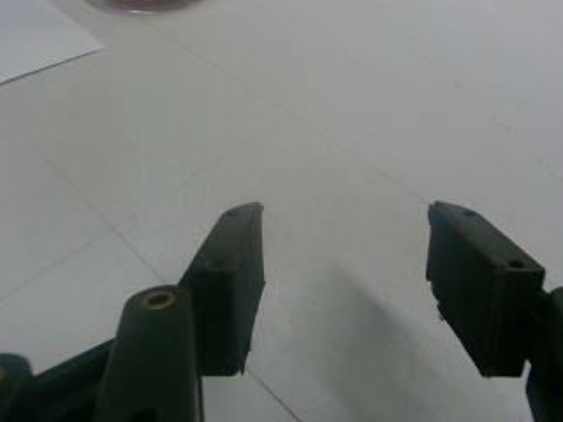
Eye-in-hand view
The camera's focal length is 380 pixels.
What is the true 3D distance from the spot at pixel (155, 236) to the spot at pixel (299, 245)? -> about 2.0in
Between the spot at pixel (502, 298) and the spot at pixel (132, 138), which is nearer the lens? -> the spot at pixel (502, 298)
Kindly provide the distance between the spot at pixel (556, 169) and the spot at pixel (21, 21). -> about 11.4in
